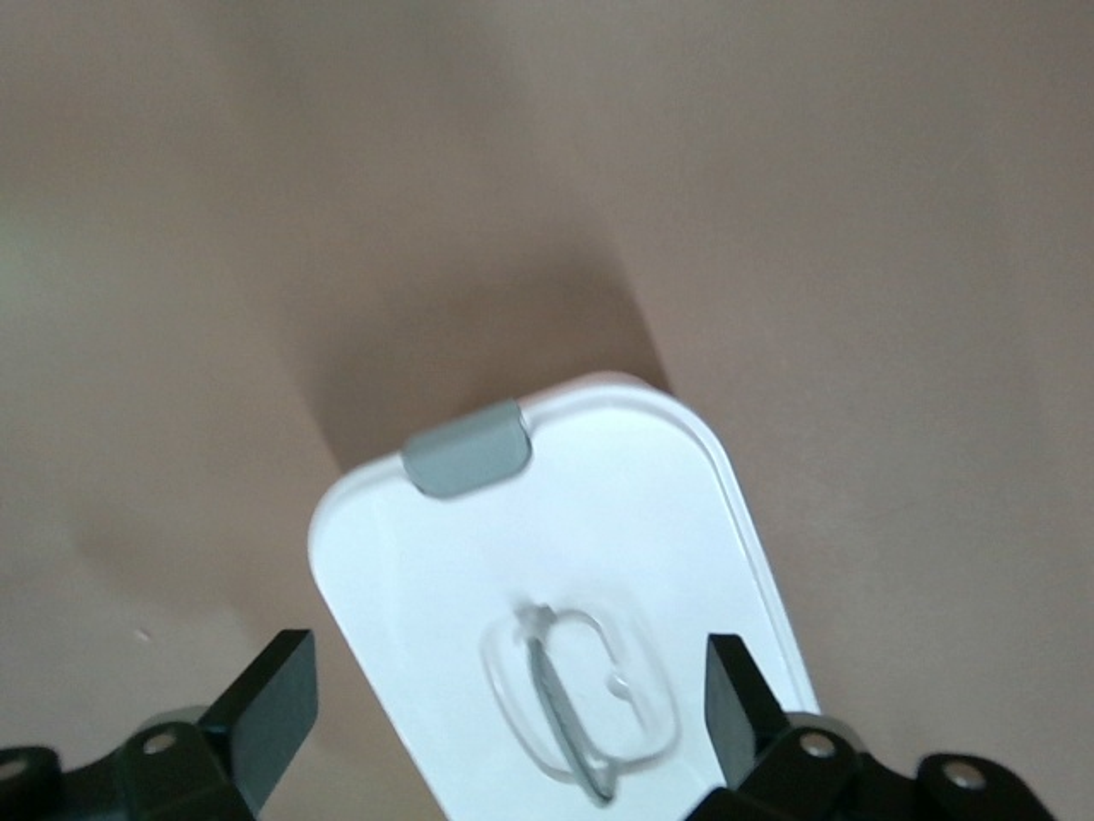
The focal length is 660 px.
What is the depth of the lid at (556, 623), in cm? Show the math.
Real span ≈ 23.5 cm
Endpoints: (378, 695), (758, 544)
Span in pixels = √((758 − 378)² + (695 − 544)²) = 409 px
Depth = focal length × real span / span in pixels = 660 × 23.5 / 409 = 37.9 cm
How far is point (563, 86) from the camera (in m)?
0.42
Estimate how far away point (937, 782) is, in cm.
9.4
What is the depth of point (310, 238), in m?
0.46
